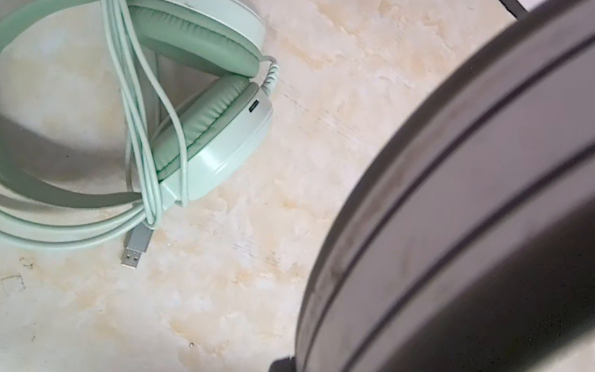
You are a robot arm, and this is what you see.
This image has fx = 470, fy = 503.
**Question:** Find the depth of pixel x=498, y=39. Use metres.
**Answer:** 0.066 metres

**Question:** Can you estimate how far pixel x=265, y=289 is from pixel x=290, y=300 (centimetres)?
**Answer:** 3.0 centimetres

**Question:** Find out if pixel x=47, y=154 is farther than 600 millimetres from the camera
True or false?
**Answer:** false

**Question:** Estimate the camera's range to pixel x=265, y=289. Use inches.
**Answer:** 17.3 inches

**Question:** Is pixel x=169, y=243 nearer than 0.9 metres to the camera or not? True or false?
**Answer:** true

